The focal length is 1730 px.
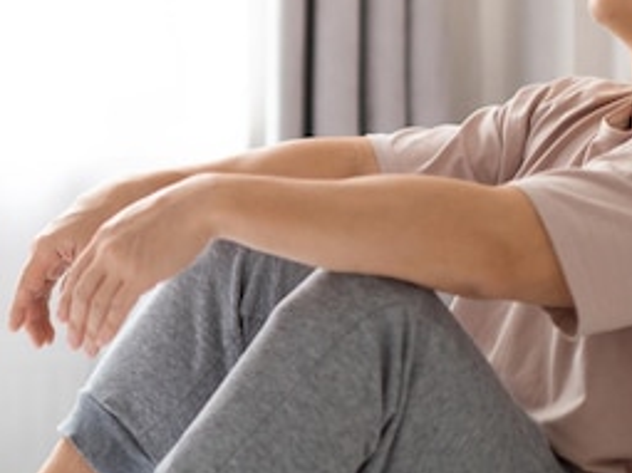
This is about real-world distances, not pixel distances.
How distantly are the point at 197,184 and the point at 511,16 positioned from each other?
4.90ft

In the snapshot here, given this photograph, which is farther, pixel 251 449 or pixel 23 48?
pixel 23 48

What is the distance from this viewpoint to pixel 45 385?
9.54 feet

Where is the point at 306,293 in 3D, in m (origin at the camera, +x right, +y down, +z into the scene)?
(-0.01, 0.05, 1.57)

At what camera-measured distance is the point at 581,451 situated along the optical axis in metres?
1.74

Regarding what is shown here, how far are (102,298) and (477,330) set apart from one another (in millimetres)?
525

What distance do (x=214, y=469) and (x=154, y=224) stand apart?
25cm

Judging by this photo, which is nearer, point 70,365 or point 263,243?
point 263,243

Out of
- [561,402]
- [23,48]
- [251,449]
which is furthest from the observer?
[23,48]

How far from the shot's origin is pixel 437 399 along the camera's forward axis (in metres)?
1.57

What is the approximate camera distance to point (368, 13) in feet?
9.61

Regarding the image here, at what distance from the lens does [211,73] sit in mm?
2984

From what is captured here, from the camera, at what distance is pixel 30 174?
2.90 m

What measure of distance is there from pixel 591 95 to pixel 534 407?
44 centimetres

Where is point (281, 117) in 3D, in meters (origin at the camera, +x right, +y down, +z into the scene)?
(-0.06, -0.20, 2.88)

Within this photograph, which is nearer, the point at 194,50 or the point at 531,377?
the point at 531,377

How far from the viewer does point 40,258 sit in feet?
6.20

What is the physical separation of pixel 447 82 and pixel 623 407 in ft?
4.24

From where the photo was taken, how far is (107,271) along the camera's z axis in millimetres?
1615

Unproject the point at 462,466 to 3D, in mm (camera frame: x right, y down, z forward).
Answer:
(131, 208, 1584)

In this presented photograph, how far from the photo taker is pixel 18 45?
2884 mm

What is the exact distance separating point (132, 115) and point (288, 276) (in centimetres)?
122

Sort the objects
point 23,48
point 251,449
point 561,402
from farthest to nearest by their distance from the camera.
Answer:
point 23,48 → point 561,402 → point 251,449
